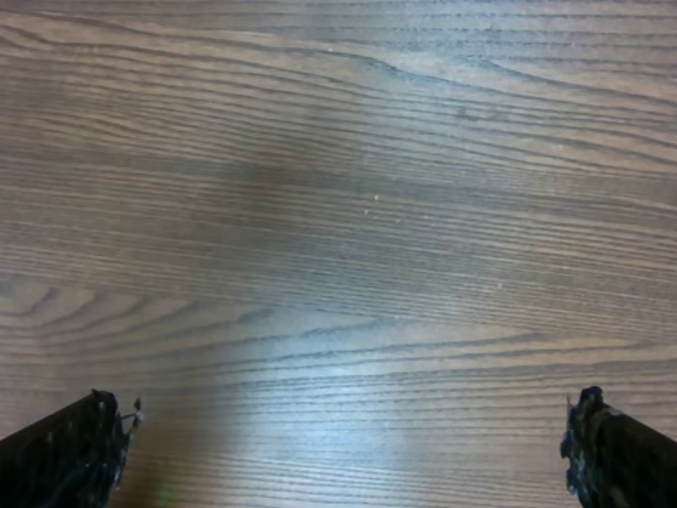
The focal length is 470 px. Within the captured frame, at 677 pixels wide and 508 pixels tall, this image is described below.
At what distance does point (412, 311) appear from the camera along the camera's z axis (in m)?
0.30

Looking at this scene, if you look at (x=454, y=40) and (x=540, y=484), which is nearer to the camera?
(x=454, y=40)

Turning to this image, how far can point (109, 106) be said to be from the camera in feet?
0.90

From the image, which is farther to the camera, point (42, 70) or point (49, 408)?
point (49, 408)

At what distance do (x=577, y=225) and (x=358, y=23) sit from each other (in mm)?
178

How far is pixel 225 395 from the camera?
0.33 meters

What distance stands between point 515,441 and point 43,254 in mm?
346

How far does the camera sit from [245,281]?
0.30 meters

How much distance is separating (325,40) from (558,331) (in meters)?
0.23

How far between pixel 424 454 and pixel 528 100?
0.819 feet

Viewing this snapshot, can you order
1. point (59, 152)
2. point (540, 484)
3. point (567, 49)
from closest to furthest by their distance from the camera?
1. point (567, 49)
2. point (59, 152)
3. point (540, 484)

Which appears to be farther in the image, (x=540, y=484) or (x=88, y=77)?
(x=540, y=484)

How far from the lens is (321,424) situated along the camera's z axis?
0.33 m

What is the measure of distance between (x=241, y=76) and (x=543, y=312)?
23.8 centimetres

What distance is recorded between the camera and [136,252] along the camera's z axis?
299mm

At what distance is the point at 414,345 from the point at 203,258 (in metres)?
0.15

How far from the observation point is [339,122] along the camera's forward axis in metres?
0.27

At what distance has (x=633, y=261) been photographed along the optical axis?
28.9 cm

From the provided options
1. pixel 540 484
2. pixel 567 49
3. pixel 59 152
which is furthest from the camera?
pixel 540 484

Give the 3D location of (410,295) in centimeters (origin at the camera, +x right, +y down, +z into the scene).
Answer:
(4.7, 2.7, 30.1)

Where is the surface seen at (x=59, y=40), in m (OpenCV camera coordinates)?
(-0.157, -0.120, 0.264)

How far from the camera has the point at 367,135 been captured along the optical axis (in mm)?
273

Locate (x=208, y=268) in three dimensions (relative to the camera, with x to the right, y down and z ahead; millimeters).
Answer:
(-83, 9, 300)
